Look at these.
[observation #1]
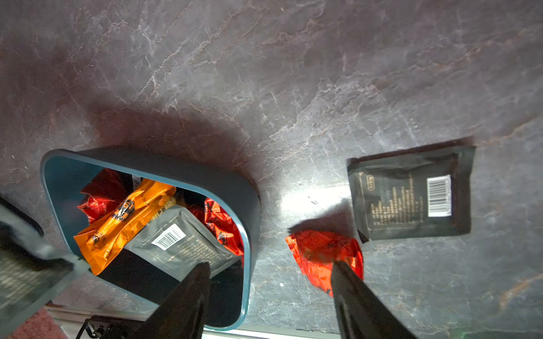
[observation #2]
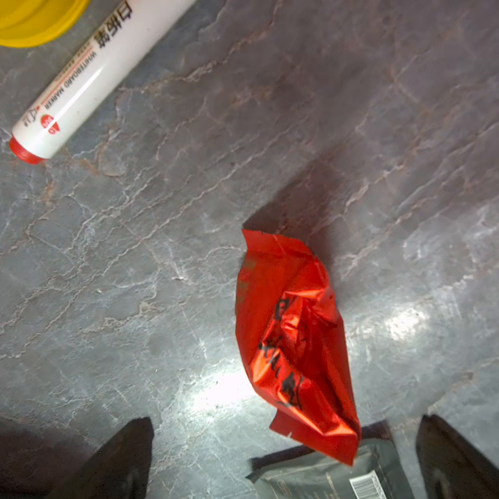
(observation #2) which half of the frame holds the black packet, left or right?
right

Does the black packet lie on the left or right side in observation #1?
right

